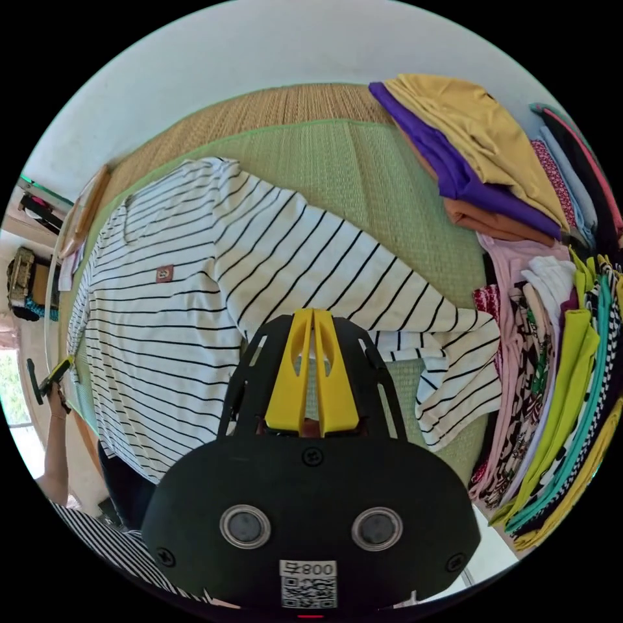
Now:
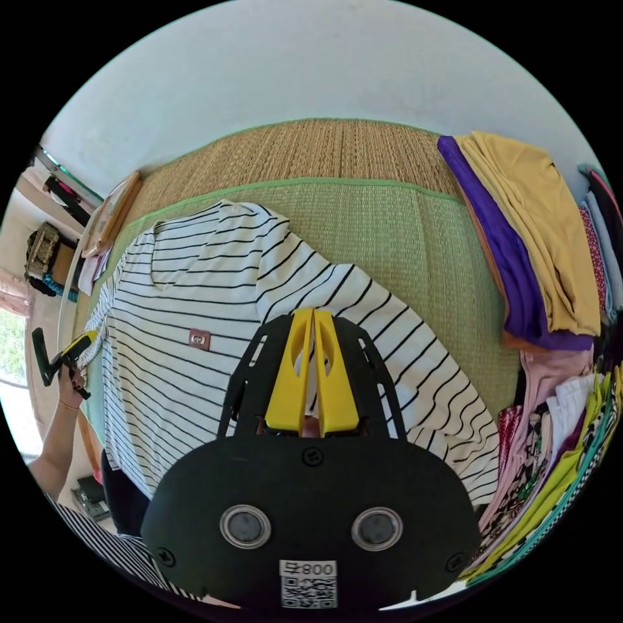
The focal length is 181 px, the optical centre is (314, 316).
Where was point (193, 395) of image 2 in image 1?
[159, 326]
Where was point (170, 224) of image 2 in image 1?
[140, 193]
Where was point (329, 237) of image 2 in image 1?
[273, 166]
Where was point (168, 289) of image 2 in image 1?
[139, 242]
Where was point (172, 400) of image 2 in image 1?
[145, 340]
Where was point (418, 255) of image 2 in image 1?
[352, 165]
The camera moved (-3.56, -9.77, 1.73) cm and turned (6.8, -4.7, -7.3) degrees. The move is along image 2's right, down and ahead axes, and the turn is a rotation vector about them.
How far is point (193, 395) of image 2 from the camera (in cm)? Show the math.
Match in image 1: (159, 326)
Lens distortion: too large to triangulate
Estimated depth: about 20.8 cm
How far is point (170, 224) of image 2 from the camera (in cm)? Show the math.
Match in image 1: (140, 193)
Lens distortion: too large to triangulate
Estimated depth: about 28.1 cm
